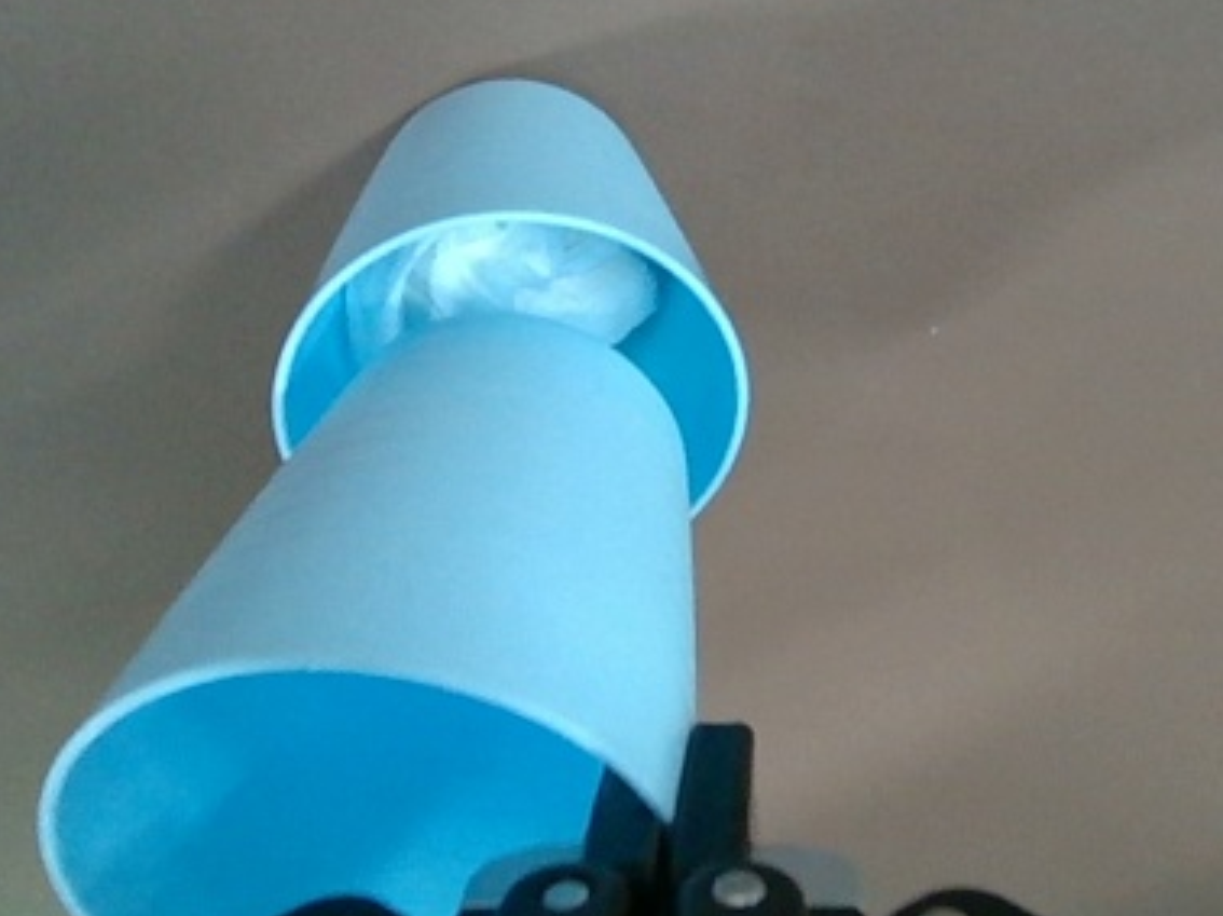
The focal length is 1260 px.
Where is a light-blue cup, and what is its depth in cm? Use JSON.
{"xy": [367, 629], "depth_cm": 12.9}
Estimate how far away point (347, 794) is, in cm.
17.7
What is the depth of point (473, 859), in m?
0.18
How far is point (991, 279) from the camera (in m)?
0.31
